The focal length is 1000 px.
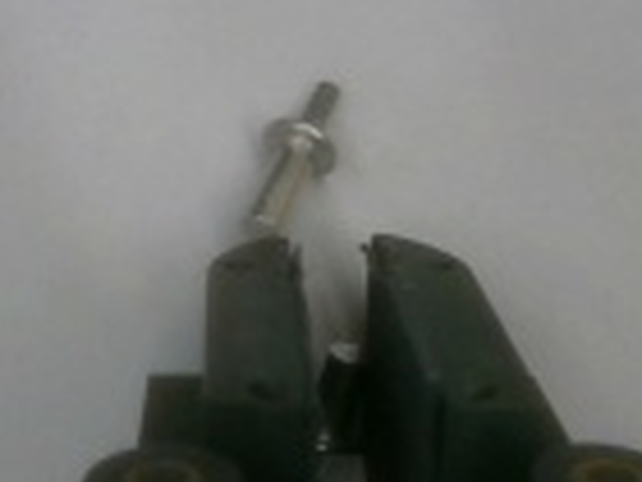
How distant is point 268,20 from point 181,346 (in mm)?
40

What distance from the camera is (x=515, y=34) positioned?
12.0cm

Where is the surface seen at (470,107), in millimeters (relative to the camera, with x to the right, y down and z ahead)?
(17, -15, 118)

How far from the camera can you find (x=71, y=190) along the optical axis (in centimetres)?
11.3

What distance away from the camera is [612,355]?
0.115 meters

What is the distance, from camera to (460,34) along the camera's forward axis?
11.9cm

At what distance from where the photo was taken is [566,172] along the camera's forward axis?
118mm

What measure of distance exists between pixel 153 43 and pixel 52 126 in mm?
15

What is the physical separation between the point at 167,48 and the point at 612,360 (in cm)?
6.2

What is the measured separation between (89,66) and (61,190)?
0.015m

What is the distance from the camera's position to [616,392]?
0.114 metres

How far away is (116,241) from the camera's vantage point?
11.3 centimetres

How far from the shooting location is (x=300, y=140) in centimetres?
11.4

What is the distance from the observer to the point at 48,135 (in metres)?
0.114

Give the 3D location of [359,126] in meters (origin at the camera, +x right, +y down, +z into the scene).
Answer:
(0.004, -0.013, 0.117)

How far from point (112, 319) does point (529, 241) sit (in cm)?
4.8

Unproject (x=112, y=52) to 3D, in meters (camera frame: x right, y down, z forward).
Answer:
(-0.025, -0.022, 0.116)
